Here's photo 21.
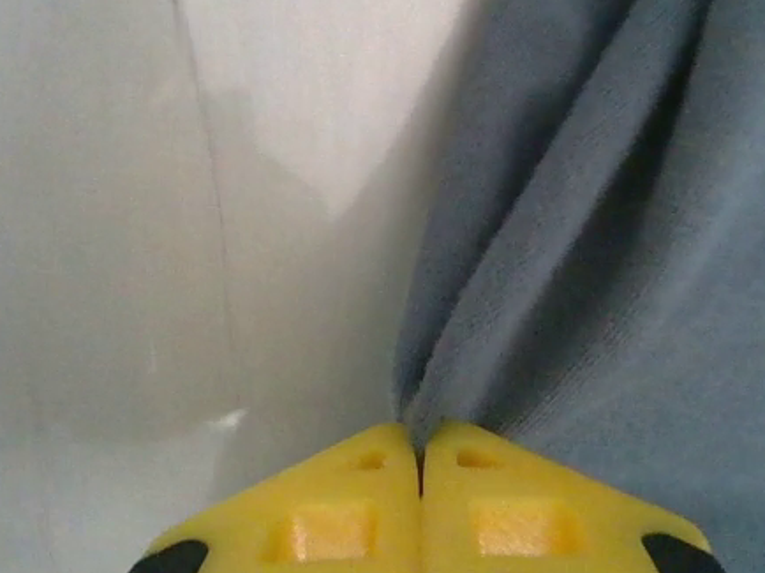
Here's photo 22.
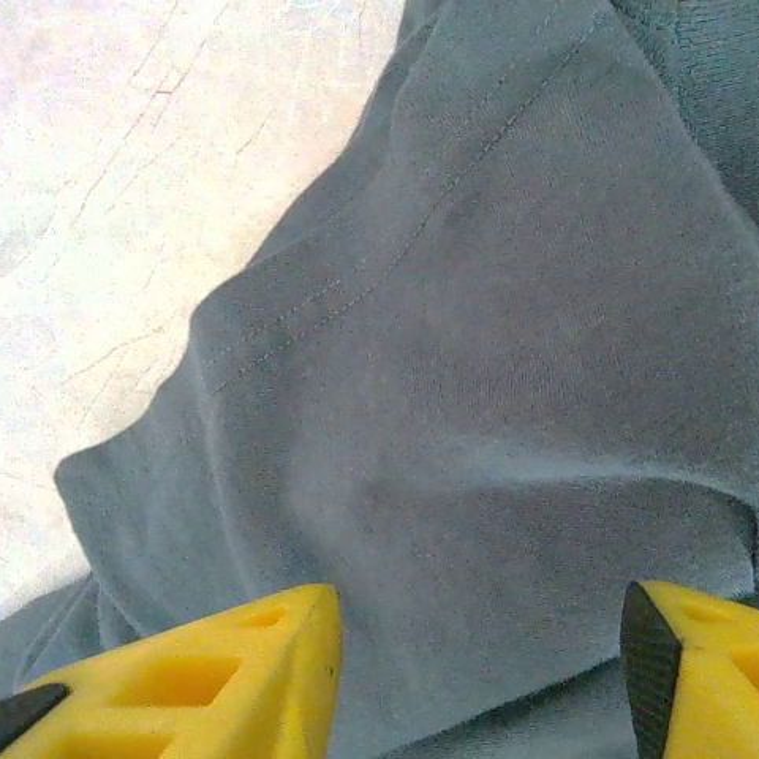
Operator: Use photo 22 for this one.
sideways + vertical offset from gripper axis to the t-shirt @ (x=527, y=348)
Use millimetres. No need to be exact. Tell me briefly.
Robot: Go 9 mm right and 26 mm up.
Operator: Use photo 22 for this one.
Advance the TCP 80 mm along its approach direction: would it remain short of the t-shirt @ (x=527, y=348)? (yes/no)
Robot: No.
